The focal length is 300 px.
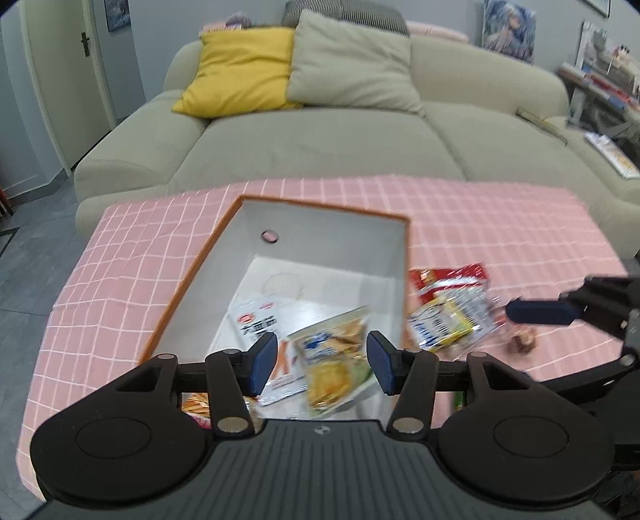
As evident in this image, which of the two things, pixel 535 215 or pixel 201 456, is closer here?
pixel 201 456

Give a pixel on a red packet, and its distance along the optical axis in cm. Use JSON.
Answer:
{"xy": [448, 280], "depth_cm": 37.4}

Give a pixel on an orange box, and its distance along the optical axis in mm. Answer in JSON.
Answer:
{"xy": [188, 276], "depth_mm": 266}

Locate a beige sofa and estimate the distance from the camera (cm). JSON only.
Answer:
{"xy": [320, 132], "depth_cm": 70.2}

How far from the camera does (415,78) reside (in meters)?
0.95

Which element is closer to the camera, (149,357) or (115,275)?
(149,357)

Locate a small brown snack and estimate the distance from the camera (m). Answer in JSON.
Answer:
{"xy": [522, 342], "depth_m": 0.305}

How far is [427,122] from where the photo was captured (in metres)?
0.82

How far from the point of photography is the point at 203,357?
1.044ft

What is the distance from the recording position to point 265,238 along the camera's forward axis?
0.40 metres

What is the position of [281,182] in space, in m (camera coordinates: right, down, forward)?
(-0.078, -0.166, 0.569)

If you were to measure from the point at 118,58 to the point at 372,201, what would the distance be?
2632 mm

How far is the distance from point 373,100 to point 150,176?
0.67 m

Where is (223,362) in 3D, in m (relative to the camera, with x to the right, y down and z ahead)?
(-0.033, 0.032, 0.093)

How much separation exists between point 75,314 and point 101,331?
0.261ft

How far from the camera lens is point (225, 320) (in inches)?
14.20

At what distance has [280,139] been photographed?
0.69m

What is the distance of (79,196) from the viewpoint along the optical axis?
602 mm

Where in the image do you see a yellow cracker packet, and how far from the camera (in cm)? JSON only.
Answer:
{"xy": [336, 368], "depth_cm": 27.3}

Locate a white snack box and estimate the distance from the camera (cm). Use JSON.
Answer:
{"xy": [260, 320], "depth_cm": 35.1}

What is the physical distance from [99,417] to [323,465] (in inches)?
2.14

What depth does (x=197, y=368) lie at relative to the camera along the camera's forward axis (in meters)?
0.09

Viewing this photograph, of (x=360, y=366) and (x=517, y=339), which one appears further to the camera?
(x=517, y=339)
